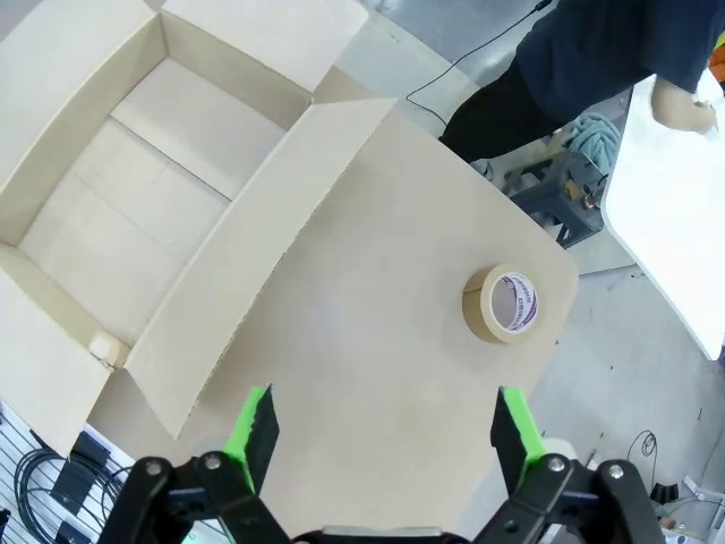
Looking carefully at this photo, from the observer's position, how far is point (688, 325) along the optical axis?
0.719m

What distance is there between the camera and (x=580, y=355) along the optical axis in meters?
1.685

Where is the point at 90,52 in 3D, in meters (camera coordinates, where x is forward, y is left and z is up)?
(0.347, 0.326, 0.274)

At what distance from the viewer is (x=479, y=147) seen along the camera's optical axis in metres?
1.192

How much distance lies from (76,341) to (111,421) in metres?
0.147

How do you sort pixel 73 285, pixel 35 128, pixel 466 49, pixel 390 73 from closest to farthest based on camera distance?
pixel 35 128
pixel 73 285
pixel 390 73
pixel 466 49

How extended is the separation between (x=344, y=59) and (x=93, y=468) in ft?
5.397

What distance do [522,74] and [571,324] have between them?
1241 mm

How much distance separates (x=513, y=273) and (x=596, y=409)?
1612mm

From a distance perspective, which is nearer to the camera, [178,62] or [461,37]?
[178,62]

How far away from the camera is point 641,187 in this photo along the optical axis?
715mm

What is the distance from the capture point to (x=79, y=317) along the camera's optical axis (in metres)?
0.385

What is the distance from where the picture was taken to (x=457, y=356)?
536 mm

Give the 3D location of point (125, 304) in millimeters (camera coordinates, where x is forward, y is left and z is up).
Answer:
(435, 290, -27)

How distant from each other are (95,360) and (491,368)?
0.494 m

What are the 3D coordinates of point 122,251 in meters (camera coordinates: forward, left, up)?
(0.441, 0.298, 0.039)

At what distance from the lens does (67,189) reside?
425mm

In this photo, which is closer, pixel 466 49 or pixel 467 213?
pixel 467 213

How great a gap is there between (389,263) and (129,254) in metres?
0.333

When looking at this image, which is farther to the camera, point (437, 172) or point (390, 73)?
point (390, 73)

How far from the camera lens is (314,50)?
0.397m

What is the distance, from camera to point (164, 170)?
46.5cm

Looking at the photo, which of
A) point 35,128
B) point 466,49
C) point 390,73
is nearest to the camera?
point 35,128
